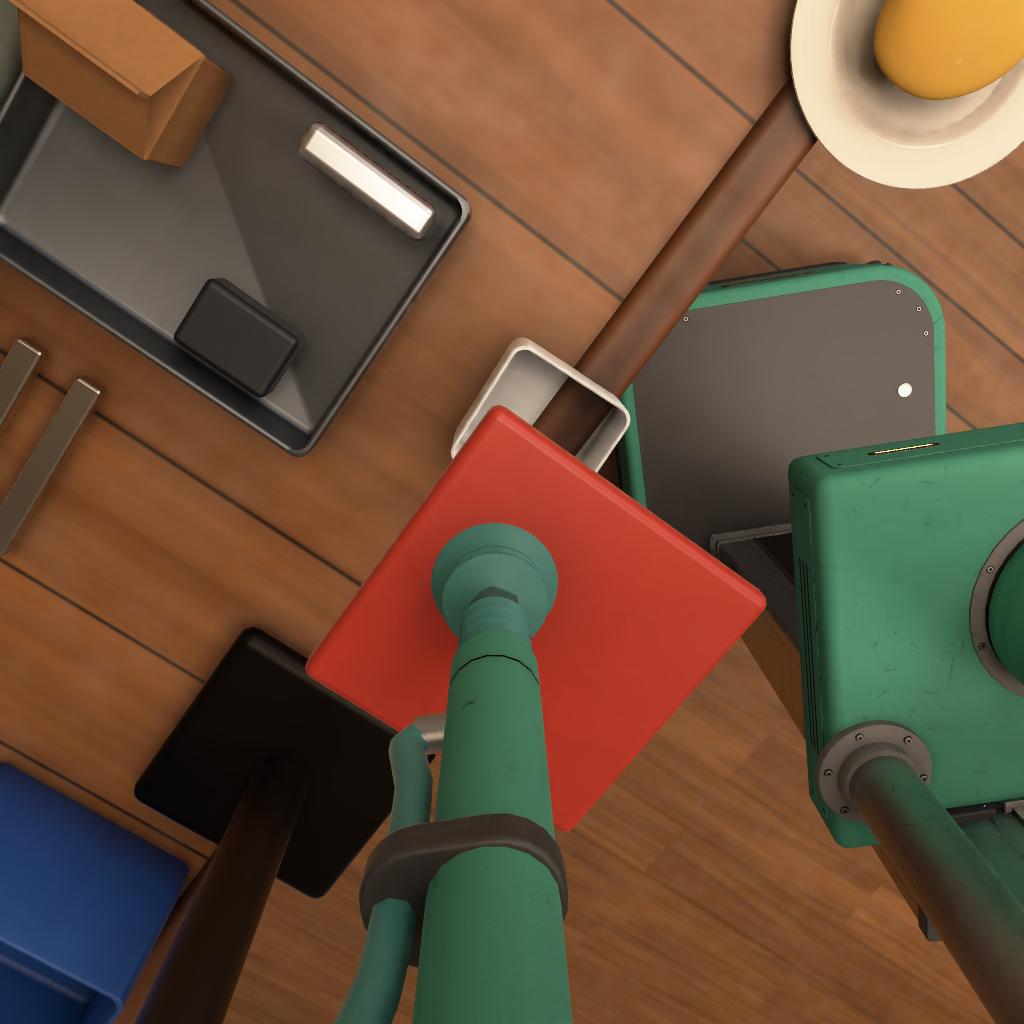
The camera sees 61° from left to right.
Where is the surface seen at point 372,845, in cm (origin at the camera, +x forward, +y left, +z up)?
(184.0, 29.6, -70.7)

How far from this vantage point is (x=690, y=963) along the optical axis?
1940mm

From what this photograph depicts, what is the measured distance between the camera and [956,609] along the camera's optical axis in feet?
2.133

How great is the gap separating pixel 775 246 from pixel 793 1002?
65.19 inches

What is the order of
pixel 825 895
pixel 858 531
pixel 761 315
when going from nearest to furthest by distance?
pixel 858 531
pixel 761 315
pixel 825 895

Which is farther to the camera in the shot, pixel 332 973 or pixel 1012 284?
pixel 332 973

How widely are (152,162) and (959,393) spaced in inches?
57.45

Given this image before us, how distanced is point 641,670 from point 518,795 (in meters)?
0.114

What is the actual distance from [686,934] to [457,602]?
197.5 cm

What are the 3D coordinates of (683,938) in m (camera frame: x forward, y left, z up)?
(1.920, -0.379, -0.944)

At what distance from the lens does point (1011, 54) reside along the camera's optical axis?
1.670 feet

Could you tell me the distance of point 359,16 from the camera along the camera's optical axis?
21.50 inches

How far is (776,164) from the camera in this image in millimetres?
565

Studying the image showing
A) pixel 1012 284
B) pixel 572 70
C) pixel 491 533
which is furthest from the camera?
pixel 1012 284

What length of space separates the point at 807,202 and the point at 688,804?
3.934 ft

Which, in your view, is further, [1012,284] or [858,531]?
[1012,284]

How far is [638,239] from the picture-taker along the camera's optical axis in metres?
0.587

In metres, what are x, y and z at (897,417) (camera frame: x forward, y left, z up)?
(1.325, -0.589, 0.144)

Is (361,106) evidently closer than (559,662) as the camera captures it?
No

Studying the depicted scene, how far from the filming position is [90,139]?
0.560m

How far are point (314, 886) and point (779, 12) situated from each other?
28.30 inches

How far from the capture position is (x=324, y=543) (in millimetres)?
646

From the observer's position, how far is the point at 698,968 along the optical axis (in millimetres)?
1944
